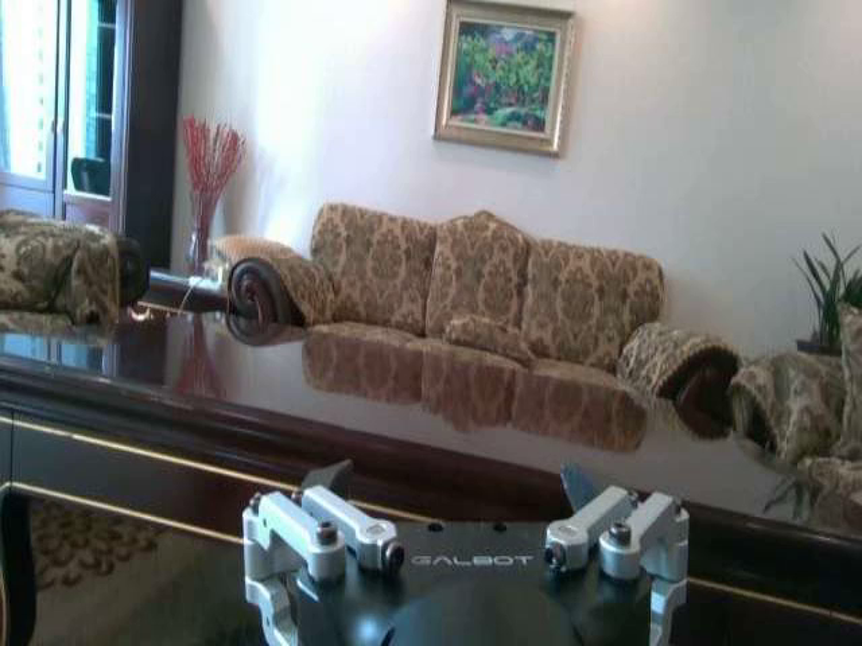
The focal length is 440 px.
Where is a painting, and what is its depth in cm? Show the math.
Position in the image: (504, 70)
Endpoints: (442, 69), (566, 83)
Span in pixels = sqrt((566 - 442)^2 + (83 - 69)^2) = 125 px
Physical span ≈ 78.0 cm
Depth = focal length * physical span / span in pixels = 440 * 78.0 / 125 = 274.6 cm
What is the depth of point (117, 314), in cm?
159.8
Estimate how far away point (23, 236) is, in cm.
155.1
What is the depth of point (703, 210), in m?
2.664
